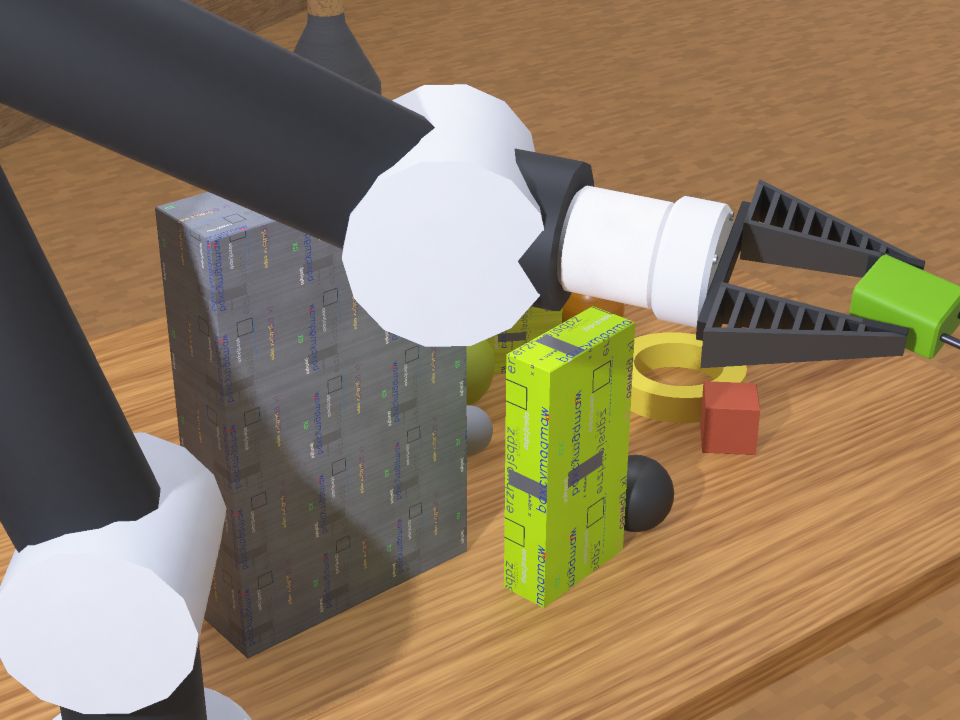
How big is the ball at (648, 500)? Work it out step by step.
Real size ≈ 5.1 cm
Endpoints: (647, 529), (651, 458)
Size in the image = √((651 - 647)² + (529 - 458)²) = 71 px
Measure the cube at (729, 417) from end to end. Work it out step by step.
Real size ≈ 5.7 cm
Endpoints: (728, 453), (731, 382)
Size in the image = √((731 - 728)² + (453 - 382)²) = 71 px
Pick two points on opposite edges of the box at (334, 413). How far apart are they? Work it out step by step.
Real size ≈ 19.8 cm
Endpoints: (179, 430), (466, 400)
Size in the image = √((466 - 179)² + (430 - 400)²) = 289 px
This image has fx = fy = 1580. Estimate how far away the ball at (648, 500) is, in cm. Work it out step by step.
Distance = focal length · real size / size in the image = 1580 · 5.1 / 71 = 113.5 cm
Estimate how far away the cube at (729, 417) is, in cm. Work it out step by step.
Distance = focal length · real size / size in the image = 1580 · 5.7 / 71 = 126.8 cm
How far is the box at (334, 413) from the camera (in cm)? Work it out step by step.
Distance = focal length · real size / size in the image = 1580 · 19.8 / 289 = 108.2 cm
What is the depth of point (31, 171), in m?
3.89
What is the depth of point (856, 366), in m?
1.39
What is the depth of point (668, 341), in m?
1.38
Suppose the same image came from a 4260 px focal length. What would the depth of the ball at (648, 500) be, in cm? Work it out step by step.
Distance = focal length · real size / size in the image = 4260 · 5.1 / 71 = 306.0 cm
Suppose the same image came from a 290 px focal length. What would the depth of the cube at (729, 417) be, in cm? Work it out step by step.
Distance = focal length · real size / size in the image = 290 · 5.7 / 71 = 23.3 cm
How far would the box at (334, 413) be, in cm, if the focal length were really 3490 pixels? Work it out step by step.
Distance = focal length · real size / size in the image = 3490 · 19.8 / 289 = 239.1 cm
